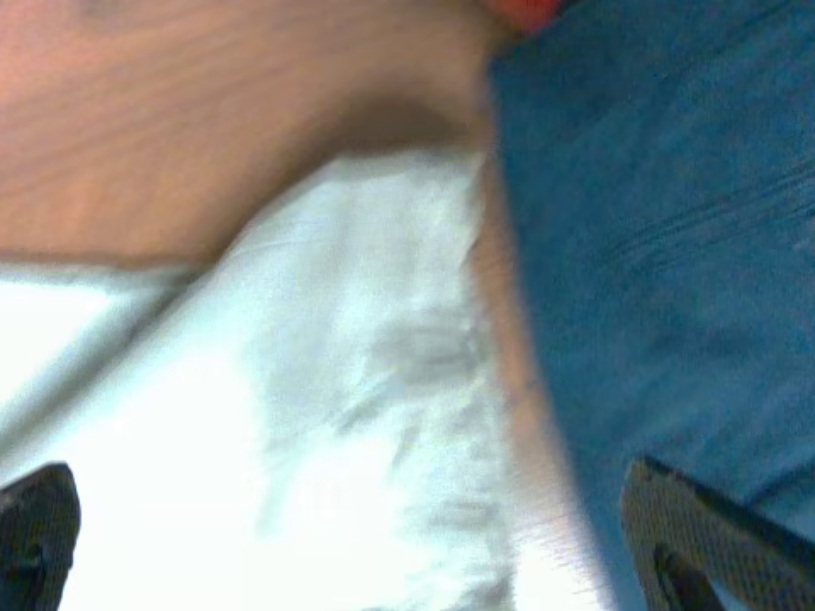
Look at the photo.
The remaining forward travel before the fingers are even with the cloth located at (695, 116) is 0.137 meters.
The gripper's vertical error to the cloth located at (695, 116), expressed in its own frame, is 0.051 meters up.
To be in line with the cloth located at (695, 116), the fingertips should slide 0.126 meters to the right.
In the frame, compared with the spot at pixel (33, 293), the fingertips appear lower.
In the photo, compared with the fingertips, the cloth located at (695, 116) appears higher.
